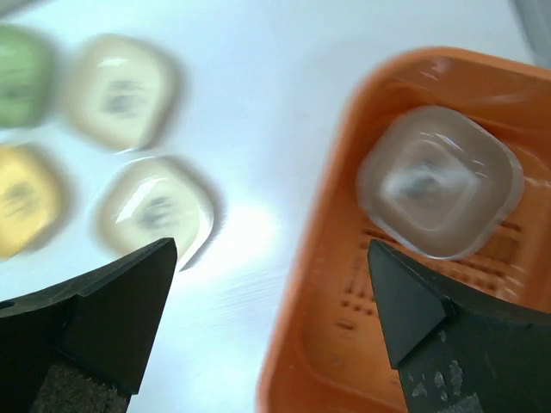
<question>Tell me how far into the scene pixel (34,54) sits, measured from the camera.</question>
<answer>19.2 inches</answer>
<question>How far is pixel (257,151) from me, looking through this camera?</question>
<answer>18.1 inches</answer>
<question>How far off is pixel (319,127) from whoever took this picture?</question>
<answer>17.7 inches</answer>
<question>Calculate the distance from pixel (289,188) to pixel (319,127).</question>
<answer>3.5 inches</answer>
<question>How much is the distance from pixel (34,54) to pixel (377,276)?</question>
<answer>23.1 inches</answer>
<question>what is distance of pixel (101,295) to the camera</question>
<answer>3.6 inches</answer>
